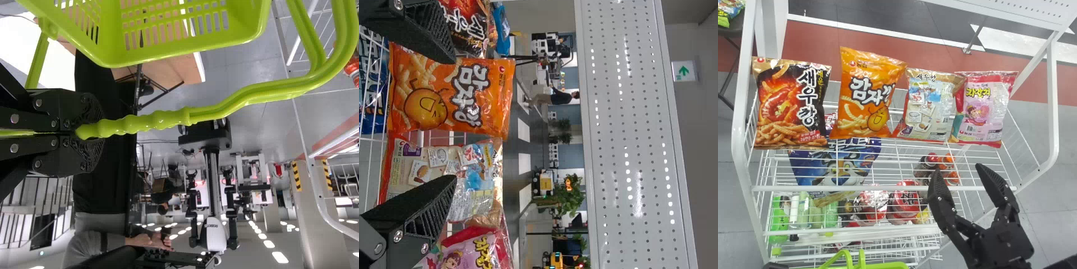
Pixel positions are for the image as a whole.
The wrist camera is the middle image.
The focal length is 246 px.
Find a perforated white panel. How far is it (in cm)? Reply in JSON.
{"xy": [635, 127], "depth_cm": 48.5}
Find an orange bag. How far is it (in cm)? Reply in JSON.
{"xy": [443, 95], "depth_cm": 43.8}
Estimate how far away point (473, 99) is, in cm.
45.9
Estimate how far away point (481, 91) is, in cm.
46.6
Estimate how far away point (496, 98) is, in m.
0.48
